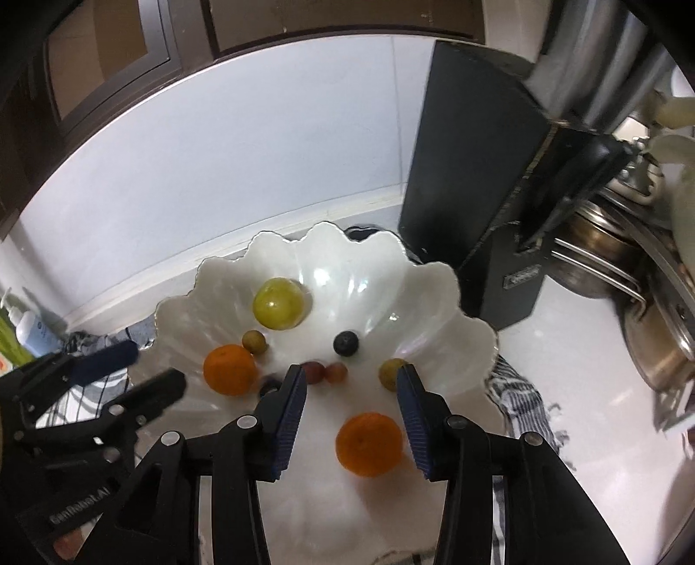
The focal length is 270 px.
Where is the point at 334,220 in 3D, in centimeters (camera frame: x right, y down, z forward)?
(-2.0, -9.0, 29.8)

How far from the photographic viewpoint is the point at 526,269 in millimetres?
179

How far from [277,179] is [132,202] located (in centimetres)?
17.0

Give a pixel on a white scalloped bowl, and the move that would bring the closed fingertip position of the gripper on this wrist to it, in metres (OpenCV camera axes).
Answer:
[347,270], offset (-0.005, -0.063, 0.116)

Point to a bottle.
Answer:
(30,335)

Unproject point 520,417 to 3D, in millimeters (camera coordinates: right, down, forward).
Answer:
(138, 97, 173)

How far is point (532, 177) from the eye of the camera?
9.9 centimetres

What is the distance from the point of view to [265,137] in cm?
21.8

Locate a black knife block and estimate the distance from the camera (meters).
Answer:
(469,174), 0.143 meters

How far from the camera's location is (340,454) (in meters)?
0.153

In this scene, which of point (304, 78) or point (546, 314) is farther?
point (546, 314)

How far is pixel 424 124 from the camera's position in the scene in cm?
16.9

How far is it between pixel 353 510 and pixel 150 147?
0.357 meters

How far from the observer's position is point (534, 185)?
0.104 m

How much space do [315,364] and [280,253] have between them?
114 millimetres

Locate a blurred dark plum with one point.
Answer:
[269, 387]

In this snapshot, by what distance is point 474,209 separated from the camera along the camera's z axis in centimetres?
15.2

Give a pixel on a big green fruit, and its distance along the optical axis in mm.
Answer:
(278,304), 223 mm

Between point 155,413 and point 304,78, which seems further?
point 304,78

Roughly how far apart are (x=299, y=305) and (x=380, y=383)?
97mm

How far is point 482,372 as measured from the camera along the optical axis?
150mm

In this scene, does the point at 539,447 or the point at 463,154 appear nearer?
the point at 539,447
